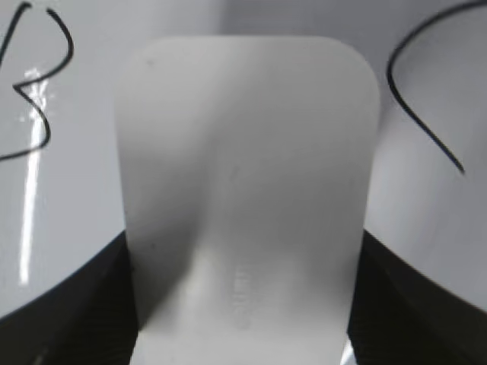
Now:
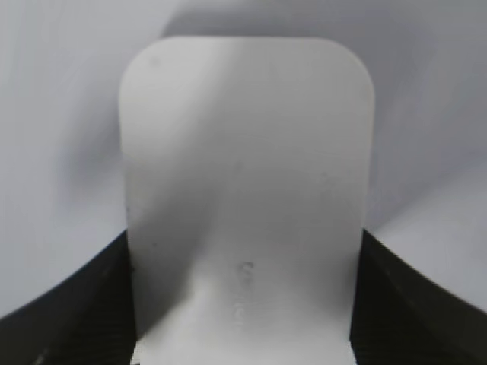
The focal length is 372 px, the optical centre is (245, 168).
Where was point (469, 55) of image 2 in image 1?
out of view
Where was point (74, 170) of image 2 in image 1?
out of view
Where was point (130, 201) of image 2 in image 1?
moved
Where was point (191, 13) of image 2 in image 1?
out of view
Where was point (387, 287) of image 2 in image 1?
on the gripper
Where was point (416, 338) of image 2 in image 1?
on the gripper
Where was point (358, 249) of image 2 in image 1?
on the gripper
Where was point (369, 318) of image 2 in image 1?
on the gripper
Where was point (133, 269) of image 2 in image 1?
on the gripper
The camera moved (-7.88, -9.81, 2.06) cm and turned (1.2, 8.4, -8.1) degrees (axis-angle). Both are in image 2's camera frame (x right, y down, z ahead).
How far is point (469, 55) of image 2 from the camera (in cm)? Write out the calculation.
Same point in image 1: out of view, so can't triangulate
Depth ≈ 12.4 cm
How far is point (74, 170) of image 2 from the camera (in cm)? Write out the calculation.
Same point in image 1: out of view, so can't triangulate
Depth ≈ 14.4 cm
